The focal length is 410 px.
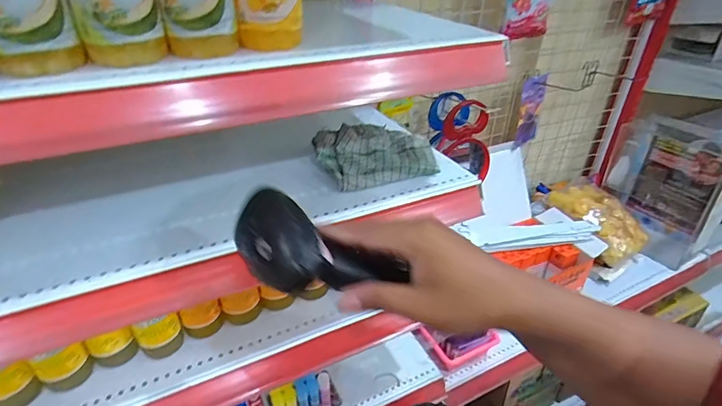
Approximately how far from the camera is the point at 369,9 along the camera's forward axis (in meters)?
0.608

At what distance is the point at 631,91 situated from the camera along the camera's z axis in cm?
110.4

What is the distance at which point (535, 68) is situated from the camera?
1029 millimetres

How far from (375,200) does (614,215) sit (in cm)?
83.1

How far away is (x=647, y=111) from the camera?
3.832 ft

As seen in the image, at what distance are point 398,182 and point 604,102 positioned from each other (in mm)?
965

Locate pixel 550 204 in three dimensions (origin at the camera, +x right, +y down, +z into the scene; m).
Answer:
(0.511, 0.004, 1.119)

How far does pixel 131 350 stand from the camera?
0.512 meters

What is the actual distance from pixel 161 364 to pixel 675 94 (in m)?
1.355

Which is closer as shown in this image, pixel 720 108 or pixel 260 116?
pixel 260 116

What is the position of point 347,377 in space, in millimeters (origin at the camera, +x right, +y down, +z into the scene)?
(-24, 314, 748)

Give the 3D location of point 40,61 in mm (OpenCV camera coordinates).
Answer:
(-234, -103, 303)

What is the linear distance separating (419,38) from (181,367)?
0.511m

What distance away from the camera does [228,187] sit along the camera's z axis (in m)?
0.519

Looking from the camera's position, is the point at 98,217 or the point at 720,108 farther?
the point at 720,108

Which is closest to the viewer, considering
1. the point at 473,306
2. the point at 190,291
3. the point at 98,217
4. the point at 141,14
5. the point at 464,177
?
the point at 473,306

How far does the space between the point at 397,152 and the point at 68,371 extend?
47.2 centimetres

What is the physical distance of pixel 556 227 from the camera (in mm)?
1020

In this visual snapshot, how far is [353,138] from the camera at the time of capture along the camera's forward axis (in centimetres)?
57.9

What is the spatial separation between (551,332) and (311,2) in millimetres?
593

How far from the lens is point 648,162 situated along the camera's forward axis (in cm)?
116.1

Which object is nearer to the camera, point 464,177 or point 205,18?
point 205,18

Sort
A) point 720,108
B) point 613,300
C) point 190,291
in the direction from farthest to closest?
point 720,108 > point 613,300 > point 190,291
